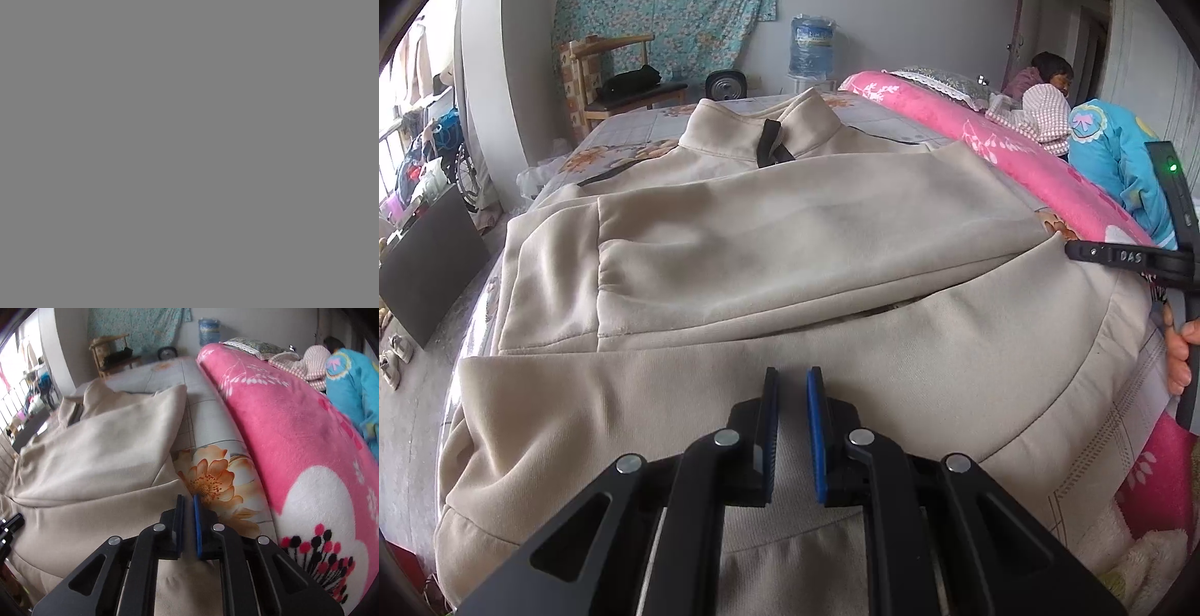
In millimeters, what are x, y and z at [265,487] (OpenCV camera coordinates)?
(79, 23, 134)

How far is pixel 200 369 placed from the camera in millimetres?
368

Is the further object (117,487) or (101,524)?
(117,487)

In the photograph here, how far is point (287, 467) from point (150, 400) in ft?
0.713

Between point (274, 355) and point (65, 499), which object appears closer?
point (65, 499)

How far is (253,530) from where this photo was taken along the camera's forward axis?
0.317 ft

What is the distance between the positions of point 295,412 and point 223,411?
0.114 m

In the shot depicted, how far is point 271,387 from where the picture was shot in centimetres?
21.0

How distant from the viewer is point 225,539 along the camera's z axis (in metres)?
0.066

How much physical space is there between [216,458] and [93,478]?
0.130 m

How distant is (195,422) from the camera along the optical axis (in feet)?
0.610

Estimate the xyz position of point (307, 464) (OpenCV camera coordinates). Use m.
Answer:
(0.121, 0.000, 0.110)

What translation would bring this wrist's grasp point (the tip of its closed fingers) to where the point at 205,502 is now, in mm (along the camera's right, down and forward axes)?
(14, -5, -11)

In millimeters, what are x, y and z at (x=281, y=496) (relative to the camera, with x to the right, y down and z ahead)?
(88, 30, 115)

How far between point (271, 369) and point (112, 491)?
1.584 feet

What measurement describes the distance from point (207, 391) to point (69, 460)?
10.33 inches

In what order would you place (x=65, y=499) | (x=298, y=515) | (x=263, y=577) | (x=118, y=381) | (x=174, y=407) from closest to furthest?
(x=263, y=577), (x=298, y=515), (x=65, y=499), (x=174, y=407), (x=118, y=381)

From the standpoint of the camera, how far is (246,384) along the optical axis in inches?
8.99

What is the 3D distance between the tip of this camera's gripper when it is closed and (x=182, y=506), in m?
0.031

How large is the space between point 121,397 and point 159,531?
0.956 feet

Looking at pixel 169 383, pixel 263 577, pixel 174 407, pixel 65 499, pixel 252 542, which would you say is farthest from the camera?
pixel 169 383

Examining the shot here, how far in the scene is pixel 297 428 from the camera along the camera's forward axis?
0.139 metres

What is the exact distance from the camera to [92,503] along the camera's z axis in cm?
10.9

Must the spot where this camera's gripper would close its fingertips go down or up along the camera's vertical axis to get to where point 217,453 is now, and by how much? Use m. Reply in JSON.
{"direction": "up", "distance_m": 0.049}

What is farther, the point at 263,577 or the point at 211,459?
the point at 211,459

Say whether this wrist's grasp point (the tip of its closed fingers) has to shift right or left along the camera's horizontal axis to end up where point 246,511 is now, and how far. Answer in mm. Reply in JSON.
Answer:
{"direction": "right", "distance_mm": 46}

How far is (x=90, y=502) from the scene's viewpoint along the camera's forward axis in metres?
0.110
